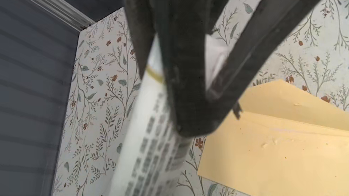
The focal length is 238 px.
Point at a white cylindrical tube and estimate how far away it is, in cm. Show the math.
Pixel: (144, 169)
Opposite edges: (120, 150), (181, 171)
Size in the image = sqrt((181 - 120)**2 + (171 - 150)**2) = 65 px
True size ~ 2.4 cm
Distance = focal length * true size / size in the image = 238 * 2.4 / 65 = 8.8 cm
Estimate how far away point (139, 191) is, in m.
0.086
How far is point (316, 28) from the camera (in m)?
0.377
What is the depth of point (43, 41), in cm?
66.0
